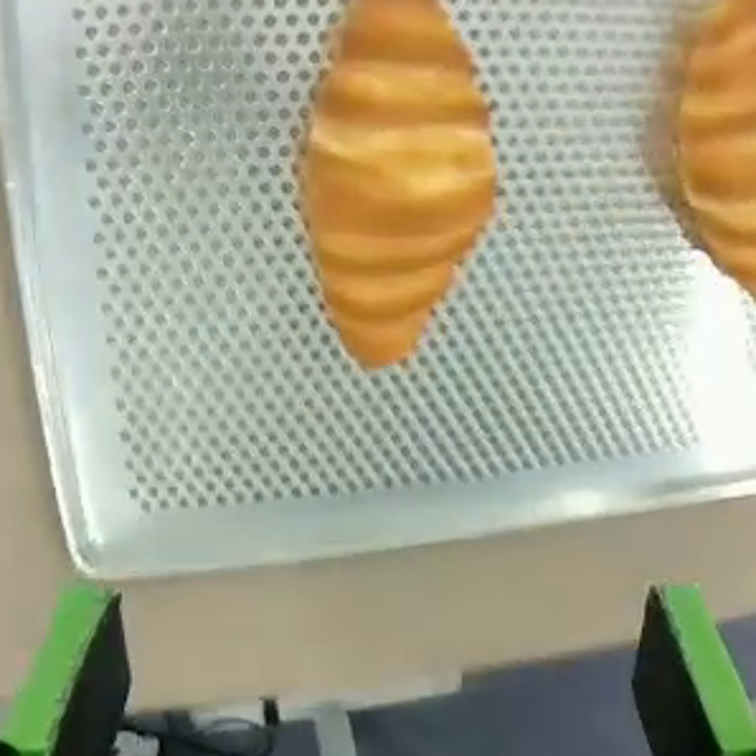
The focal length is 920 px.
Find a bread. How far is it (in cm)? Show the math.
Position in the image: (399, 145)
Opposite edges: (300, 167), (493, 167)
Span in pixels = 493 - 300 = 193 px
True span: about 6.7 cm
Depth = focal length * true span / span in pixels = 920 * 6.7 / 193 = 31.9 cm
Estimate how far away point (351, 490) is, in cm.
39.9
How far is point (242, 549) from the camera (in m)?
0.392
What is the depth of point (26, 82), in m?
0.309
